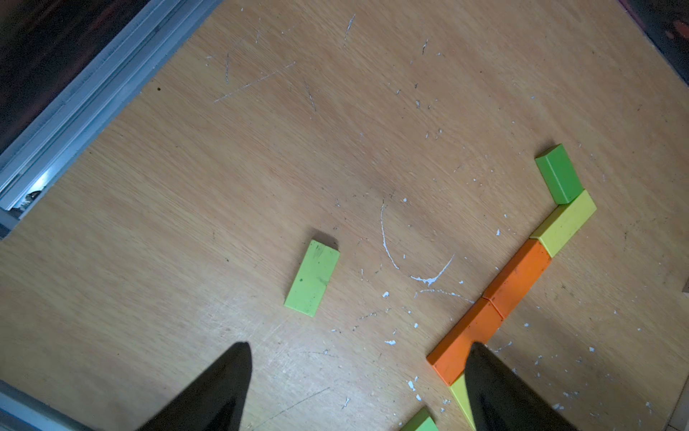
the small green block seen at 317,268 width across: 3 centimeters.
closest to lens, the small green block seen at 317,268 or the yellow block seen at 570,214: The small green block.
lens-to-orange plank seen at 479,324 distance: 26 centimeters.
